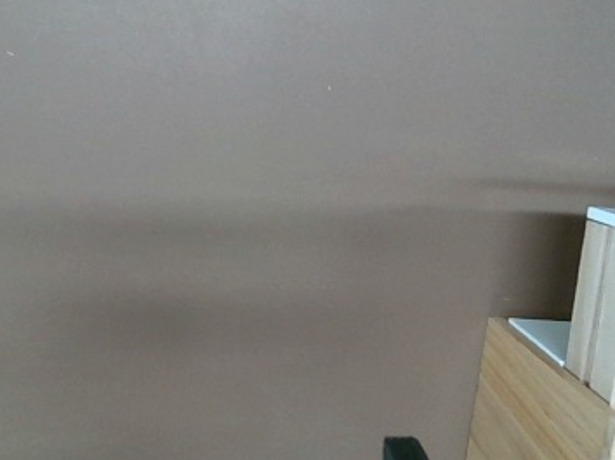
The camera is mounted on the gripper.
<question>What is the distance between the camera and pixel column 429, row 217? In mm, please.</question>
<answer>637 mm</answer>
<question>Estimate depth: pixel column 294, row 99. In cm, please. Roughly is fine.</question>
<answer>59 cm</answer>
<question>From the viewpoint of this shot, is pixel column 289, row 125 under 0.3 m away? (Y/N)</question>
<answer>N</answer>
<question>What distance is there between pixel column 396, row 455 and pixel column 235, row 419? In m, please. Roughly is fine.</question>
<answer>0.54 m</answer>
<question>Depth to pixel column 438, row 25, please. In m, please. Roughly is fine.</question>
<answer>0.60 m</answer>
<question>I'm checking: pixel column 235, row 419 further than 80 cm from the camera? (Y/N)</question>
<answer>N</answer>
